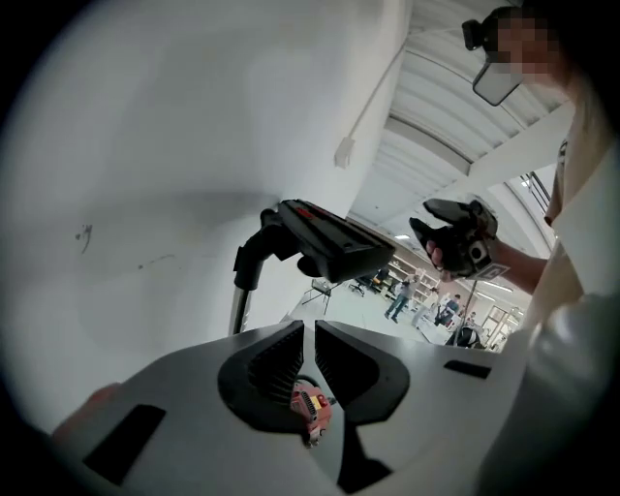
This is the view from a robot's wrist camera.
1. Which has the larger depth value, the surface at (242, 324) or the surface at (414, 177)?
The surface at (414, 177).
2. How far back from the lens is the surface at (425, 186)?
2.05 meters.
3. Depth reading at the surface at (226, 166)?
0.15 meters.
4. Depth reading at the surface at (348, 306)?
3.22 meters.
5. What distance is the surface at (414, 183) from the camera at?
2.19 meters.
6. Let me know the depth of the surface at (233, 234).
0.22 meters.
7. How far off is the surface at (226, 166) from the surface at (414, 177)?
2.88 meters.
